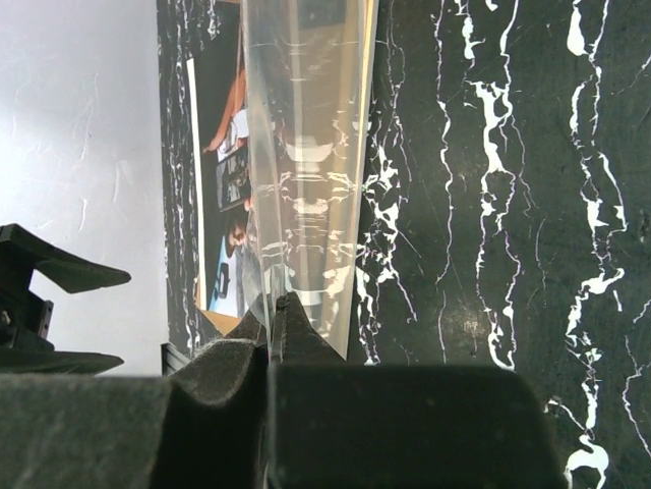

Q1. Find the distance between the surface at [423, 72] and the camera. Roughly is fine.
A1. It's about 34 centimeters away.

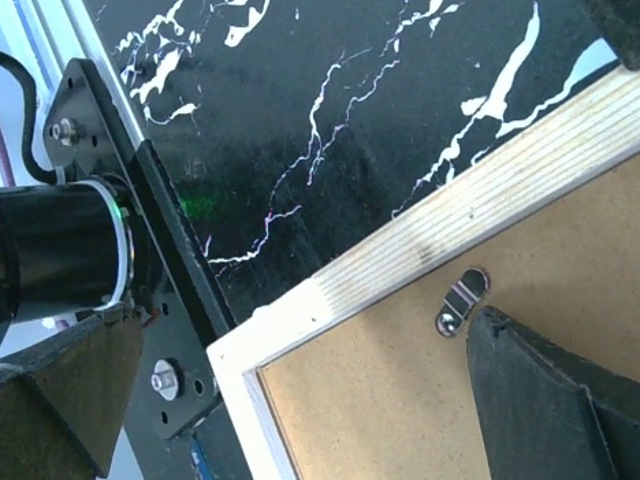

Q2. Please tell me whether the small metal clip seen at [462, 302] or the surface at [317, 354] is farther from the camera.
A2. My answer is the surface at [317, 354].

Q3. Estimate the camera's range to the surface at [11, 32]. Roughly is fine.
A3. The camera is 38 centimeters from the surface at [11, 32].

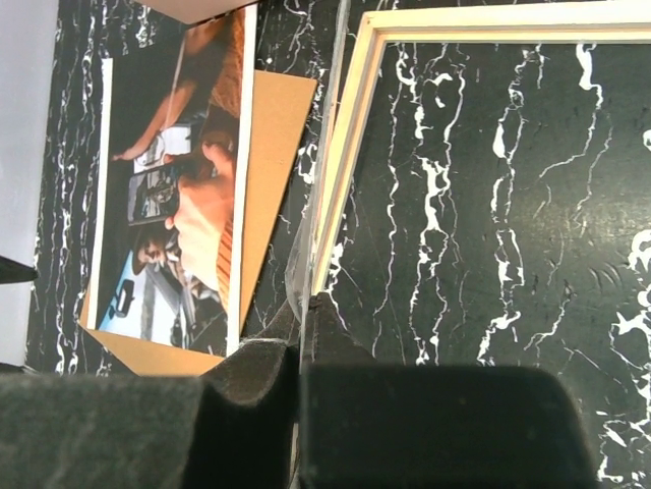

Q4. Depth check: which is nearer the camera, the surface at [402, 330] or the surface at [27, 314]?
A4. The closer one is the surface at [402, 330].

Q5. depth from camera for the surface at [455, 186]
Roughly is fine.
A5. It's about 36 centimeters away.

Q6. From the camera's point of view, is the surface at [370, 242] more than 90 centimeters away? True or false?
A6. False

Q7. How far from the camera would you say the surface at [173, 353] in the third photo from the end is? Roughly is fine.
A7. About 85 centimeters.

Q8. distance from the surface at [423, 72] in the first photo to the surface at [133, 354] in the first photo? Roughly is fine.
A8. Around 76 centimeters.

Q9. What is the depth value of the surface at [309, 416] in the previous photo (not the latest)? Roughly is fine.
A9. Roughly 20 centimeters.

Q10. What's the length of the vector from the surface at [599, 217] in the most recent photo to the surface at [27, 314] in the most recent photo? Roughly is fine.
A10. Roughly 85 centimeters.

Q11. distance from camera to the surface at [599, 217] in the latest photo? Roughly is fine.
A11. Depth: 30 centimeters.

